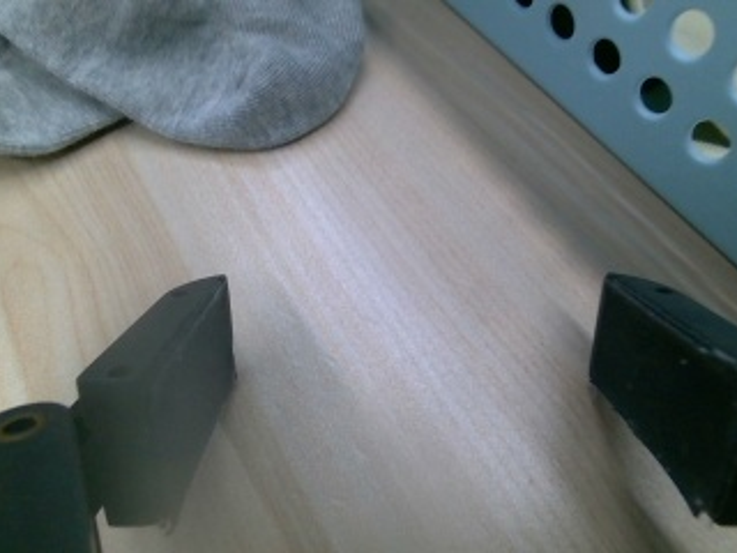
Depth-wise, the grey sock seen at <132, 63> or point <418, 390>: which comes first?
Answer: point <418, 390>
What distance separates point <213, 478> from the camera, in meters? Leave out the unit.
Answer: 0.095
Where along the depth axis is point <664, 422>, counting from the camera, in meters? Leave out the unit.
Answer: 0.073
